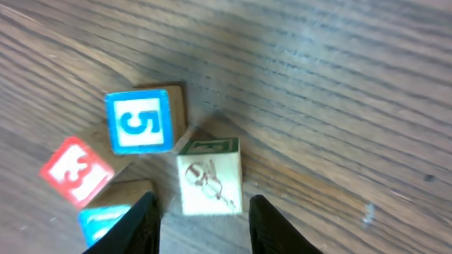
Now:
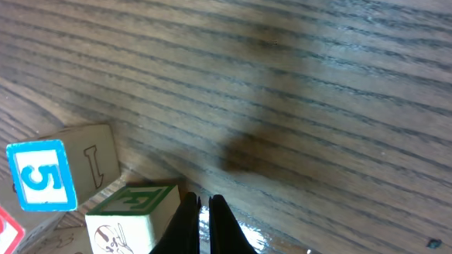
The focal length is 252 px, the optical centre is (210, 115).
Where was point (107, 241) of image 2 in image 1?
[197, 176]
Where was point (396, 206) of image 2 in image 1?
[407, 152]
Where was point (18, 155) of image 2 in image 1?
[118, 102]
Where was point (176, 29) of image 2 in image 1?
[252, 8]
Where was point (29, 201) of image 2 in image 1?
[122, 145]
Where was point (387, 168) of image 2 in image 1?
[403, 123]
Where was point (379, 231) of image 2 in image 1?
[394, 172]
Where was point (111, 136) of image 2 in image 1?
[182, 96]
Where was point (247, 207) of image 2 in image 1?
[295, 156]
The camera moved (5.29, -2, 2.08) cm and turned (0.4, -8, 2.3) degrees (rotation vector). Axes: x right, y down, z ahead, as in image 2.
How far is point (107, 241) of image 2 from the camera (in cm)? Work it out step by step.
Same point in image 1: (197, 176)
Lens distortion: small
Without the rotation = (197, 176) rotated by (-0.4, 8, -2.3) degrees = (235, 178)
Shift in x = 235 - 107 = 128 px
Pixels from centre = 235 - 210 = 25 px
Depth = (focal length × move right - pixels from centre × move ahead) / shift = (252 × 5.29 - 25 × 2.08) / 128 = (1333.08 - 52) / 128 = 1281.08 / 128 = 10.0 cm
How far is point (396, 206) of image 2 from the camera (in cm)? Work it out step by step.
Same point in image 1: (407, 152)
Lens distortion: small
Without the rotation = (407, 152) rotated by (-0.4, 8, -2.3) degrees = (473, 149)
Shift in x = 473 - 396 = 77 px
Pixels from centre = 473 - 210 = 263 px
Depth = (focal length × move right - pixels from centre × move ahead) / shift = (252 × 5.29 - 263 × 2.08) / 77 = (1333.08 - 547.04) / 77 = 786.04 / 77 = 10.2 cm
